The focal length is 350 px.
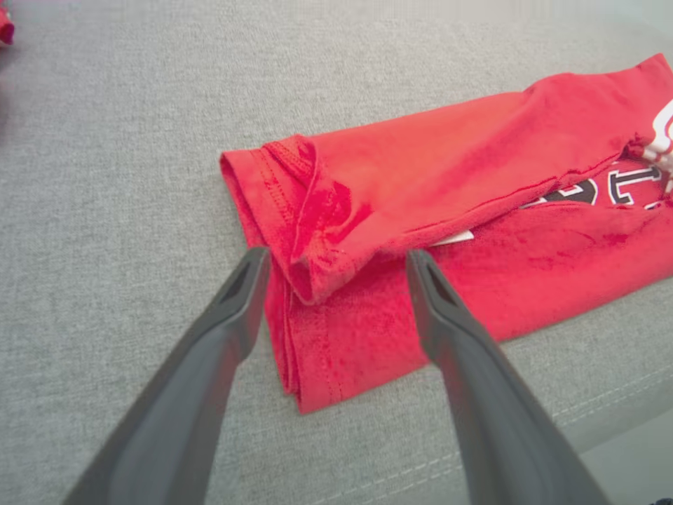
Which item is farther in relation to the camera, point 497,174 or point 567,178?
point 567,178

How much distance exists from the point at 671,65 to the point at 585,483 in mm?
565

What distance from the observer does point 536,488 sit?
50 mm

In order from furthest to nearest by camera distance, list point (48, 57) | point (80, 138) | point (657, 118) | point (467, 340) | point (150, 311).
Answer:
point (657, 118) → point (48, 57) → point (80, 138) → point (150, 311) → point (467, 340)

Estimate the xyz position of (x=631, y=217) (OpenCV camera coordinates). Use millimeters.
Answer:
(182, -22, 209)

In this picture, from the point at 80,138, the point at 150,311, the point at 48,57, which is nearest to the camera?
the point at 150,311

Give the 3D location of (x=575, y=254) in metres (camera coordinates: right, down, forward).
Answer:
(0.138, 0.001, 0.198)

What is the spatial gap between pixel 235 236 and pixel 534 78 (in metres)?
0.286

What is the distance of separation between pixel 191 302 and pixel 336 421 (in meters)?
0.080

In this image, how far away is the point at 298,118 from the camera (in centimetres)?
20.7

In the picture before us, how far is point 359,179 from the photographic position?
173 mm

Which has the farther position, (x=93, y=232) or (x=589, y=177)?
(x=589, y=177)

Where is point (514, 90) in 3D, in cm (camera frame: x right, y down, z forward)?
(14.2, -13.0, 26.9)

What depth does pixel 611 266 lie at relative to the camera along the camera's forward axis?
0.199m

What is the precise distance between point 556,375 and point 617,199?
0.134 meters

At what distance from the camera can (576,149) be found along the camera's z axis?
224mm

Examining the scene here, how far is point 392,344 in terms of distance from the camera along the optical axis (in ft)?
0.513

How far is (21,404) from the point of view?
120 mm

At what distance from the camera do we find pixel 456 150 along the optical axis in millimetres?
188

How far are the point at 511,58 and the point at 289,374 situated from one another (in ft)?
1.064

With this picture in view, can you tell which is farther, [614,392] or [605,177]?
[605,177]

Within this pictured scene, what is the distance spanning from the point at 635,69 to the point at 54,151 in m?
0.452

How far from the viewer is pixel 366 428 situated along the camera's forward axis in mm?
149
